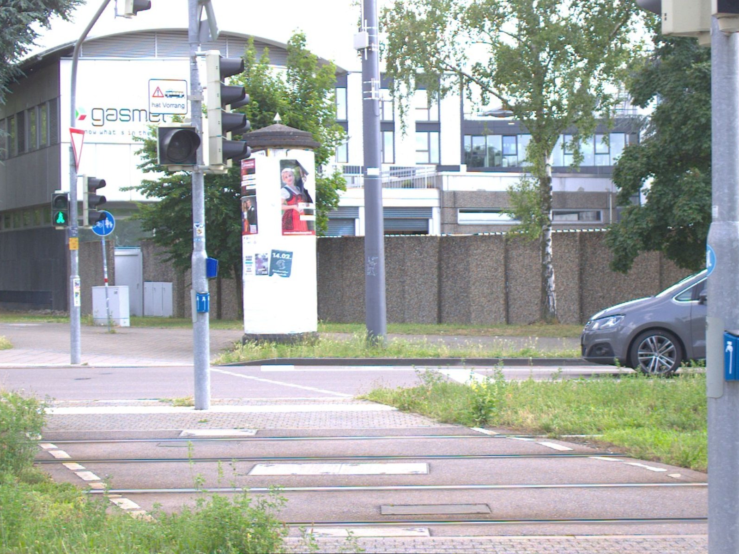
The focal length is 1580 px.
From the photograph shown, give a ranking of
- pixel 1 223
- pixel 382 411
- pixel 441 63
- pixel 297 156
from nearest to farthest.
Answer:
pixel 382 411, pixel 297 156, pixel 441 63, pixel 1 223

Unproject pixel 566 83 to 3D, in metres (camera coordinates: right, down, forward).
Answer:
(4.31, -4.21, 34.75)

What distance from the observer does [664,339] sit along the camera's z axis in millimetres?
20820

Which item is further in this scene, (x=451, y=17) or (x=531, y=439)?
(x=451, y=17)

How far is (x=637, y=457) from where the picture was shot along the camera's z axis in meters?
12.5

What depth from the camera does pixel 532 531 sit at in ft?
29.3

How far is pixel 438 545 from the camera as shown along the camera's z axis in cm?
831

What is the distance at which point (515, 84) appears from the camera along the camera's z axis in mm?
35941

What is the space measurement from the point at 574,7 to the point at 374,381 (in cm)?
1657

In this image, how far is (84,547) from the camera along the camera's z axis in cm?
742

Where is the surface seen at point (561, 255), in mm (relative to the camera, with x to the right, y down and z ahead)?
(4400, -490, 36401)

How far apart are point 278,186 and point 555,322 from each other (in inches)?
356

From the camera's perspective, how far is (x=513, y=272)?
1574 inches

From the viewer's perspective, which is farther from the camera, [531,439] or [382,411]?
[382,411]

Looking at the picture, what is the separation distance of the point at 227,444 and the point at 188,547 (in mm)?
5714

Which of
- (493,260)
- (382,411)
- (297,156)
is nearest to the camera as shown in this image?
(382,411)

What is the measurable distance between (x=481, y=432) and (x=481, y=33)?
23.9 metres

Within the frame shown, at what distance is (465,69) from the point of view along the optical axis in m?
35.1

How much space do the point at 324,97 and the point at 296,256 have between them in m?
13.0

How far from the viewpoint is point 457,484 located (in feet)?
35.0

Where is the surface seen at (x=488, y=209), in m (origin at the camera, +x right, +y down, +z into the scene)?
(4.69, -2.65, 62.48)

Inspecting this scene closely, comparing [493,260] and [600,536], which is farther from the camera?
[493,260]

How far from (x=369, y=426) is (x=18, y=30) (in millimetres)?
37692
